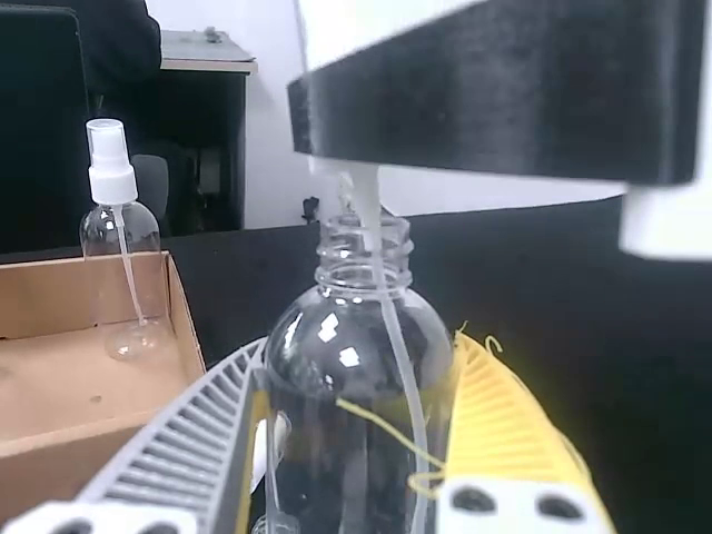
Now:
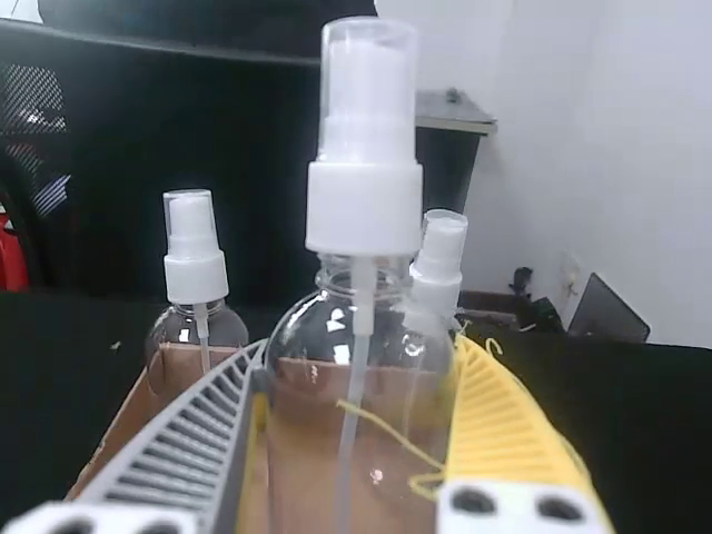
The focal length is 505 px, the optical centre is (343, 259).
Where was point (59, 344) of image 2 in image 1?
out of view
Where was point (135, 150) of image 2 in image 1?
out of view
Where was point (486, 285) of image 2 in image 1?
[281, 218]
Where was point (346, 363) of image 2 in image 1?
moved
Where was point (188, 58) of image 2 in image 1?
out of view
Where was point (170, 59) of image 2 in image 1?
out of view
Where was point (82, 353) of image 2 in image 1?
out of view
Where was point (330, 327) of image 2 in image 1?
moved
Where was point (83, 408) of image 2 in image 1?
out of view
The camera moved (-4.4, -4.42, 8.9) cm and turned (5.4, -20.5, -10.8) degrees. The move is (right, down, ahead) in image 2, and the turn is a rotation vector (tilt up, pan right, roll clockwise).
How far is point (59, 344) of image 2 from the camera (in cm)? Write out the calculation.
Same point in image 1: out of view, so can't triangulate
Depth by eye ≈ 33.9 cm
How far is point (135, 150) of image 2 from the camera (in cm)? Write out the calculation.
Same point in image 1: out of view, so can't triangulate
Depth by eye ≈ 49.4 cm
